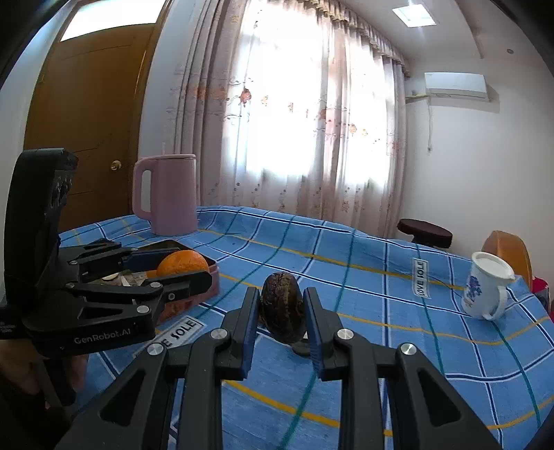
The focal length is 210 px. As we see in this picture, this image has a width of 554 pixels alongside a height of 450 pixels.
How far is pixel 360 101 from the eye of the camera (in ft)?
4.94

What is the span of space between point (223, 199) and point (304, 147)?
674 millimetres

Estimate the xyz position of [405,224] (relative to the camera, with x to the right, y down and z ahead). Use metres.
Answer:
(1.205, -0.136, 1.773)

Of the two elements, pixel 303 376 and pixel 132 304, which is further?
pixel 303 376

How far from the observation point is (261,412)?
132 mm

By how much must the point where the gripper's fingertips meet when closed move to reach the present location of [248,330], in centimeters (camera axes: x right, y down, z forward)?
(-1.4, 0.1, -4.8)

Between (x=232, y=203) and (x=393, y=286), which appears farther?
(x=232, y=203)

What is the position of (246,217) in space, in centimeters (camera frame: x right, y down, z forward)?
(-8.6, -5.3, 54.8)

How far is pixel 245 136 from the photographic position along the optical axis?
3.646 ft

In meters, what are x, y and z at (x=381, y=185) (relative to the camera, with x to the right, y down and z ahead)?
(1.034, -0.541, 1.934)

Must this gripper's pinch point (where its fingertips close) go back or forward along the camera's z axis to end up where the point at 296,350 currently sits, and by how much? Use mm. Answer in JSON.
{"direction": "forward", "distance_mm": 71}

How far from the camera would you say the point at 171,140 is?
2.943ft

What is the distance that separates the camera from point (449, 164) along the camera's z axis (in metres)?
1.67

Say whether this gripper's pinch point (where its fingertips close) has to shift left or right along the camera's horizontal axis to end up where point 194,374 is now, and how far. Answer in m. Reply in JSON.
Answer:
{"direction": "left", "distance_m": 0.028}

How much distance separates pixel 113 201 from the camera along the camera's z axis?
2.968ft

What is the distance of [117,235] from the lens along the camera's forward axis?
45.0cm

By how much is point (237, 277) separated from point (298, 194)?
4.032 feet

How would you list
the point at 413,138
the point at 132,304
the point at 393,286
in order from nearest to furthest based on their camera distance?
1. the point at 132,304
2. the point at 393,286
3. the point at 413,138

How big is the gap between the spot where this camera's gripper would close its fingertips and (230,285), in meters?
0.21

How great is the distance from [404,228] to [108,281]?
2113mm

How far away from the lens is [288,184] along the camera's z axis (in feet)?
4.58

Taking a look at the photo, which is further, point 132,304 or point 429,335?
point 429,335

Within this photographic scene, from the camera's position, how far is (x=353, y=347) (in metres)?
0.07

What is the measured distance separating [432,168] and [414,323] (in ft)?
7.91

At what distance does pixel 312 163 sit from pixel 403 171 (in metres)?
1.35

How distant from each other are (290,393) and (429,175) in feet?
8.47

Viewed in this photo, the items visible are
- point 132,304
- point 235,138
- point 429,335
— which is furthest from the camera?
point 235,138
